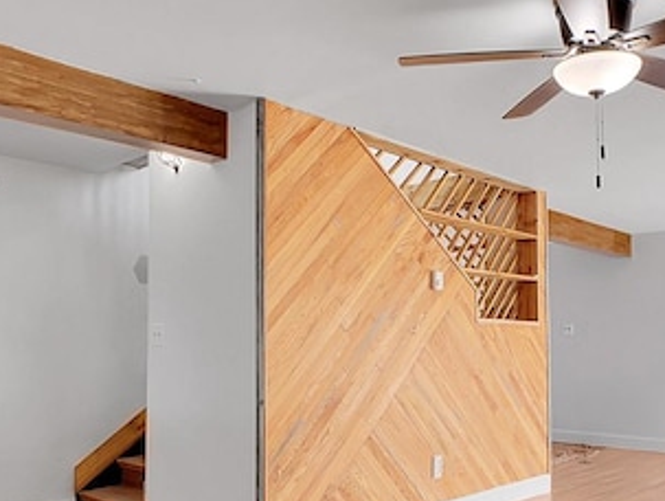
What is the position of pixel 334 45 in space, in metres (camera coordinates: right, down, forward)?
(0.02, -0.82, 2.81)

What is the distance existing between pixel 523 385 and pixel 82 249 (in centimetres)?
333

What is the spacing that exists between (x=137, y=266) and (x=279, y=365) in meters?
2.23

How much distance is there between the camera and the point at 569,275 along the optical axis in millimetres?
7626

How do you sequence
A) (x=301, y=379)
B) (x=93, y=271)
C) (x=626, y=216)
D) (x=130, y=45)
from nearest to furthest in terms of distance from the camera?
1. (x=130, y=45)
2. (x=301, y=379)
3. (x=93, y=271)
4. (x=626, y=216)

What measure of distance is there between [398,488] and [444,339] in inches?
39.0

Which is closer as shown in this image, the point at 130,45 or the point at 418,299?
the point at 130,45

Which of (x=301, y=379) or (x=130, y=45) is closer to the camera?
(x=130, y=45)

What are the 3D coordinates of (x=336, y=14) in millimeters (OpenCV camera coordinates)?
(29, -848, 2539)

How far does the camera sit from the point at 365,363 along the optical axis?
3.71 metres

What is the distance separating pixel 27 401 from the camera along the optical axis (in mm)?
4462

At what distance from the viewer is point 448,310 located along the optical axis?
4.29 m

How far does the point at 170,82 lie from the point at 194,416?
1.70 metres

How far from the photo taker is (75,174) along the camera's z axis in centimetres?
492

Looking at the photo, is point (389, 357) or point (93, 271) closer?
point (389, 357)

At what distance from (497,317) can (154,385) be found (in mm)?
2528

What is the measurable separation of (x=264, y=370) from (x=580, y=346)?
5.28 metres

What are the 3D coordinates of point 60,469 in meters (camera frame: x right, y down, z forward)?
(-1.81, 1.48, 4.54)

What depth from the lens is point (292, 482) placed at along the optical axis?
327cm

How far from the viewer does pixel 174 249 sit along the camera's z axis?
12.8ft

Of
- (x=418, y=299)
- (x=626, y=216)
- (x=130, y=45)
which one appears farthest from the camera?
(x=626, y=216)

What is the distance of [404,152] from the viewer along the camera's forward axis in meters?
4.24

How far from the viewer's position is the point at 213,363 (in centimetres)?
353
